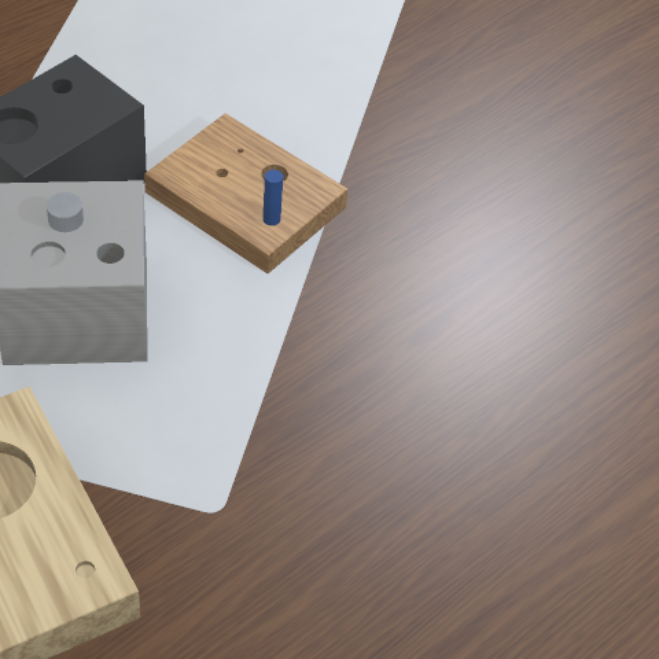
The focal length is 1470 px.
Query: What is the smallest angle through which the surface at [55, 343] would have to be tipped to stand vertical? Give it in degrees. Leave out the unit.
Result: 0
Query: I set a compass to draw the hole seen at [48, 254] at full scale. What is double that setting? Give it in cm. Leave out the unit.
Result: 2
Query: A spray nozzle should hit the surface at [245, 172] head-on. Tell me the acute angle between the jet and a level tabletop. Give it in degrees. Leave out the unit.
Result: 90
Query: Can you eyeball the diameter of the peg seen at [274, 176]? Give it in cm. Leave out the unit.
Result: 1
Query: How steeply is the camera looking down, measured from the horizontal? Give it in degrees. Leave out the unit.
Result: 50
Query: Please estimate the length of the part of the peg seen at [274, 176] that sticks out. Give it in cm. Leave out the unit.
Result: 4
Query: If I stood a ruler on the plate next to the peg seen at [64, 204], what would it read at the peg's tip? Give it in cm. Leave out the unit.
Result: 1
